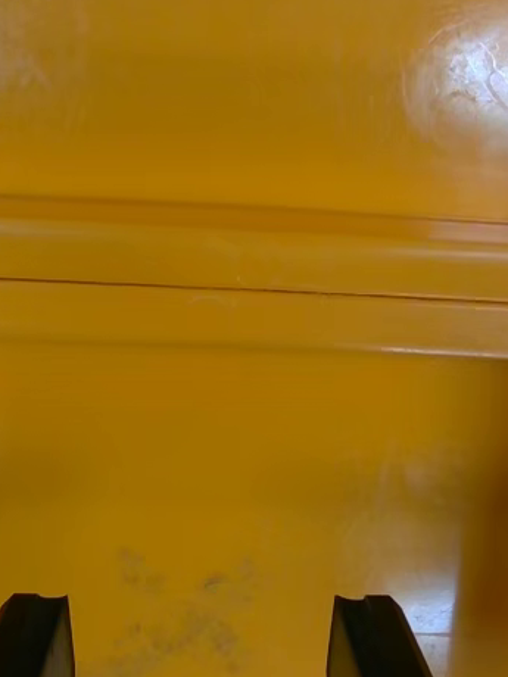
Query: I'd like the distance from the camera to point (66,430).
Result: 21.6 cm.
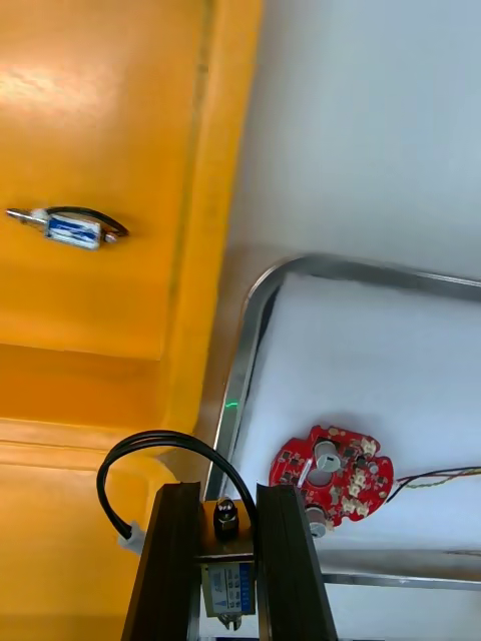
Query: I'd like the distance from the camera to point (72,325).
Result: 24.7 cm.
